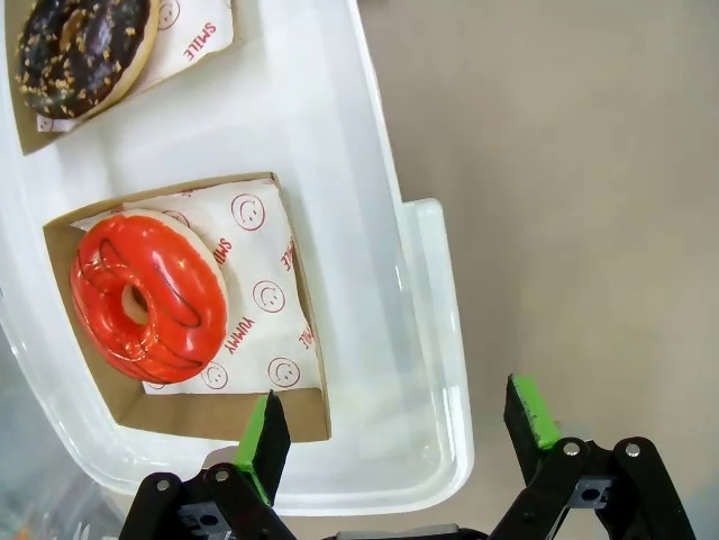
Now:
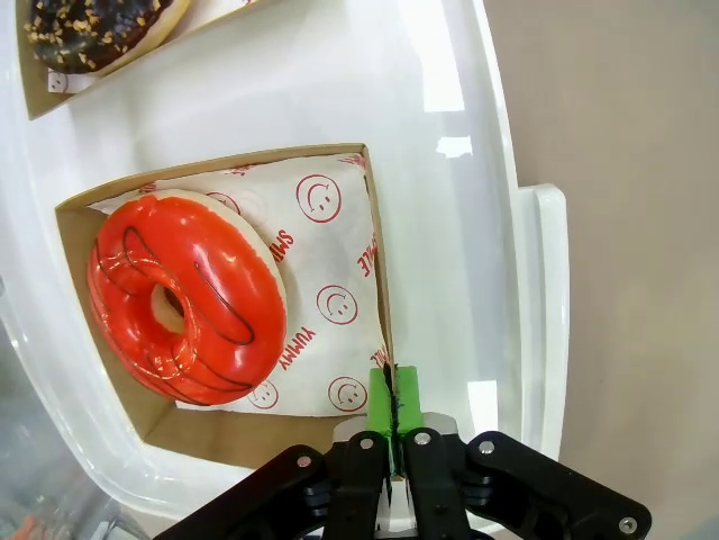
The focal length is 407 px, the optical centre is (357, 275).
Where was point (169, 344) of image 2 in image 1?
[136, 333]
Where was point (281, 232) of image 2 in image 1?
[222, 239]
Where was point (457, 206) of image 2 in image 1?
[356, 213]
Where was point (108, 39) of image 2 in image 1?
[82, 95]
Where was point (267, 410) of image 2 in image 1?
[220, 390]
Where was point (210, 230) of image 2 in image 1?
[165, 239]
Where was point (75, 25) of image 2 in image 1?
[57, 83]
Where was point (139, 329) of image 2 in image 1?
[112, 321]
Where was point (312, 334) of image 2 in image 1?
[252, 322]
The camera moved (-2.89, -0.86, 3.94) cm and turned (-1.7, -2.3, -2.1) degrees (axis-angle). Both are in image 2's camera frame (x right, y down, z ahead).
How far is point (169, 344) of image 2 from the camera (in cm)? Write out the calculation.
Same point in image 1: (136, 333)
Lens distortion: too large to triangulate
Depth ≈ 15.0 cm
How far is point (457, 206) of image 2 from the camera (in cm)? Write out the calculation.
Same point in image 1: (356, 213)
Lens distortion: small
Without the rotation = (356, 213) rotated by (1.7, 2.3, 2.1) degrees = (375, 201)
Parallax in x = 375 - 457 = -82 px
Pixels from centre = 375 - 357 = 18 px
Depth = (focal length · move right - pixels from centre · move ahead) / parallax = (407 · (-2.89) - 18 · 3.94) / (-82) = (-1176.23 - 70.92) / (-82) = -1247.15 / (-82) = 15.2 cm
